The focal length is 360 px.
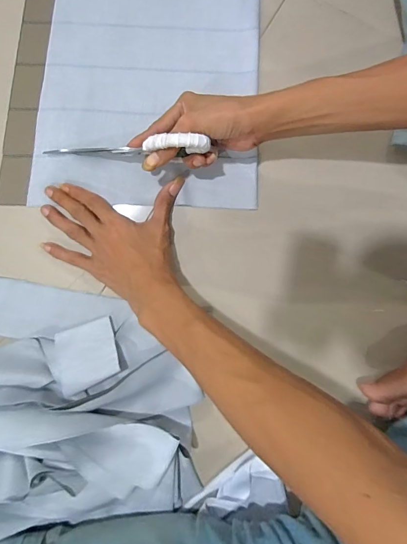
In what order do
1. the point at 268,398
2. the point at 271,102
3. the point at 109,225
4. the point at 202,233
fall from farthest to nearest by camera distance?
the point at 202,233, the point at 109,225, the point at 271,102, the point at 268,398

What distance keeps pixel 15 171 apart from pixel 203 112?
0.25m

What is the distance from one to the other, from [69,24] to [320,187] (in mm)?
382

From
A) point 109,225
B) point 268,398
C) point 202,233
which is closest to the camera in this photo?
point 268,398

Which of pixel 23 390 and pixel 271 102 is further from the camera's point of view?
pixel 23 390

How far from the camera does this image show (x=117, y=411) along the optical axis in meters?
0.43

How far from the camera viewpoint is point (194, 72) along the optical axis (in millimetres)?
411

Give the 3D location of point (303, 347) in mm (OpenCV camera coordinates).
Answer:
(108, 72, 437)

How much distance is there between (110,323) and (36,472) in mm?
139

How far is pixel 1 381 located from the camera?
0.41m

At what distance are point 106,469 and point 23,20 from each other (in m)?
0.52

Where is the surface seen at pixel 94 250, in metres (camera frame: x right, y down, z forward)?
(-0.121, -0.030, 0.405)

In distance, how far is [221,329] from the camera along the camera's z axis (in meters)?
0.33

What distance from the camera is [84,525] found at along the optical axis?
16.89 inches

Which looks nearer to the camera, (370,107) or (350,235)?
(370,107)

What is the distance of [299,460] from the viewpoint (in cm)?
26.2

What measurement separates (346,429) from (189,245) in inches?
9.14

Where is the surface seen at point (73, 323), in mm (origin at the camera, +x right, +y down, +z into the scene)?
(-145, 48, 428)

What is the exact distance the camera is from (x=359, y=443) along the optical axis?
265 millimetres

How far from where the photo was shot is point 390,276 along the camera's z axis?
0.44 m

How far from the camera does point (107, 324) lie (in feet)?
1.40

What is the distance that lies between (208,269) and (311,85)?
229 millimetres

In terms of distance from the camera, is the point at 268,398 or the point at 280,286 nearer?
the point at 268,398
